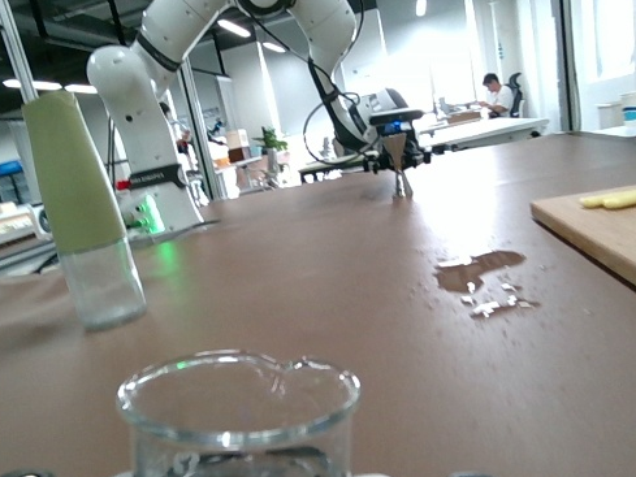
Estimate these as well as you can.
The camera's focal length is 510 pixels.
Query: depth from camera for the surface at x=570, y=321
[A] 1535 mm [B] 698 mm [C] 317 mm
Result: [C] 317 mm
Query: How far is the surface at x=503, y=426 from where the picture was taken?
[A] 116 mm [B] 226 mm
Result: [B] 226 mm
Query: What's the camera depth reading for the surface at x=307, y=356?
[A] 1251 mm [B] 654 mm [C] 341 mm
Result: [C] 341 mm
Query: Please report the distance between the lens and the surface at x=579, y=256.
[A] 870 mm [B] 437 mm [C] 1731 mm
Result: [B] 437 mm
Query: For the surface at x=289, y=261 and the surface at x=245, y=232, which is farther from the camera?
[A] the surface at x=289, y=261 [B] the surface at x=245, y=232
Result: [B] the surface at x=245, y=232
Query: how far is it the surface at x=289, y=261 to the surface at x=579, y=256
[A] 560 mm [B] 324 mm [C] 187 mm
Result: [B] 324 mm
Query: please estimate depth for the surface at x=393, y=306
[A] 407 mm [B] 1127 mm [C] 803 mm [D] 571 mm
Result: [A] 407 mm
